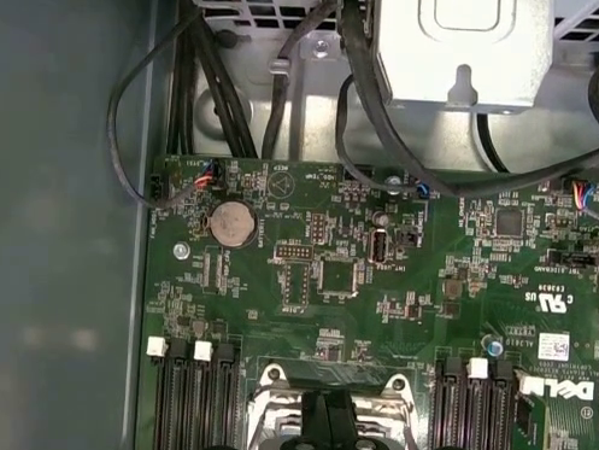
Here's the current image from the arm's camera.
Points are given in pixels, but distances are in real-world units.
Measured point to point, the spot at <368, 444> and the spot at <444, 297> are 115 millimetres apart.
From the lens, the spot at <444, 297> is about 213 millimetres away.
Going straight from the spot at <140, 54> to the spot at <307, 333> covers 143 millimetres.
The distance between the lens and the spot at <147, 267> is 222 millimetres.
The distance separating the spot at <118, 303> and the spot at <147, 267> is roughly 25 millimetres.
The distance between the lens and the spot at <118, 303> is 201 millimetres.
